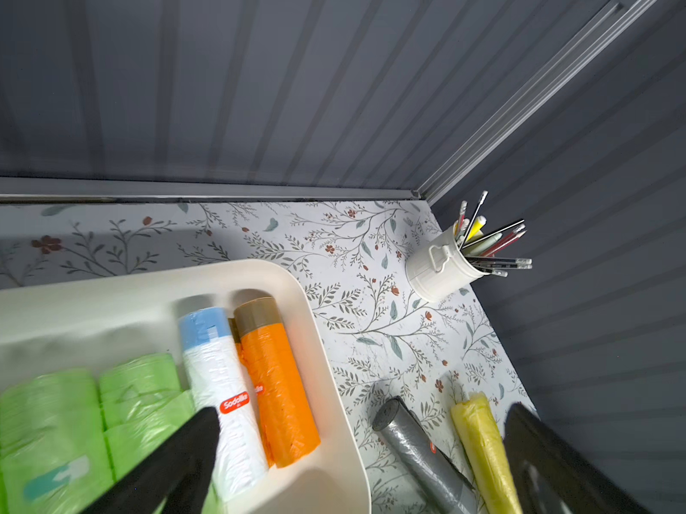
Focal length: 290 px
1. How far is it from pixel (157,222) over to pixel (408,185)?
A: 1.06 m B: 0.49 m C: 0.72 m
B
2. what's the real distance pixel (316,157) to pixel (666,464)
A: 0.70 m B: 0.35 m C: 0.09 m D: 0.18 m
A
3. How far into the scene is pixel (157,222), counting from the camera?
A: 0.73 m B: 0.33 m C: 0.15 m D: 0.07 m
B
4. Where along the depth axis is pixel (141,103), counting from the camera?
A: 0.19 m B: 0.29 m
B
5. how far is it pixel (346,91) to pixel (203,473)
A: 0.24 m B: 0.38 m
B
